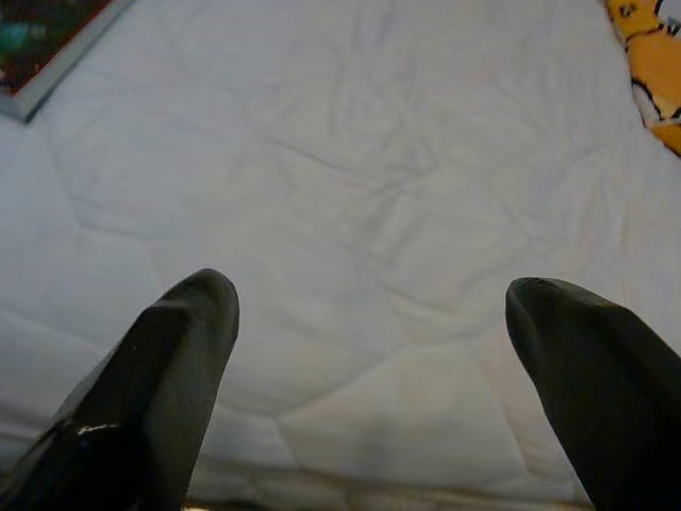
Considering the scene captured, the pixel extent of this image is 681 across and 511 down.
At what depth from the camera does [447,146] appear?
1.083 feet

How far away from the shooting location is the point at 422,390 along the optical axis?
24.4 cm

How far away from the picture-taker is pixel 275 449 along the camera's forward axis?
236mm

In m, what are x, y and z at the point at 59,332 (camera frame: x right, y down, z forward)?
(-0.144, 0.040, 0.219)

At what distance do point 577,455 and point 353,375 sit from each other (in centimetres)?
16.7

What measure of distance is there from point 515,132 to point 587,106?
0.111 meters

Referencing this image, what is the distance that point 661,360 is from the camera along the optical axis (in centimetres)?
6.4

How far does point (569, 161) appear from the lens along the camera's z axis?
14.17 inches

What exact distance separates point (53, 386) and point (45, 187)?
10.6 centimetres

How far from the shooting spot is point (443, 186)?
30.6 centimetres

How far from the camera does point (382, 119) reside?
32.8 centimetres

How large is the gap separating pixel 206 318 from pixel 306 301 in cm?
16.4

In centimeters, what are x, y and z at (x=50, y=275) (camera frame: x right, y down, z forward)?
(-14.9, 1.1, 22.0)

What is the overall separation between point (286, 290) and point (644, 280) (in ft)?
0.849

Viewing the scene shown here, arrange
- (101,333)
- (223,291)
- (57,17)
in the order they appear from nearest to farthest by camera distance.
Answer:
(223,291), (101,333), (57,17)

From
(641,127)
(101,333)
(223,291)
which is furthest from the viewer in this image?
(641,127)

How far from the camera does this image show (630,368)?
6.4cm

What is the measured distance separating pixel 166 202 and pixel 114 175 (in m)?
0.034

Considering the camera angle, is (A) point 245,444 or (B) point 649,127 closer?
(A) point 245,444

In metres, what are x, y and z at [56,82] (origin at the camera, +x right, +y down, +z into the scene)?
(-0.176, -0.106, 0.265)

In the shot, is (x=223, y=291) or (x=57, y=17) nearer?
(x=223, y=291)

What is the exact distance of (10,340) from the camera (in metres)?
0.217

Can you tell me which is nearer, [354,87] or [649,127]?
[354,87]
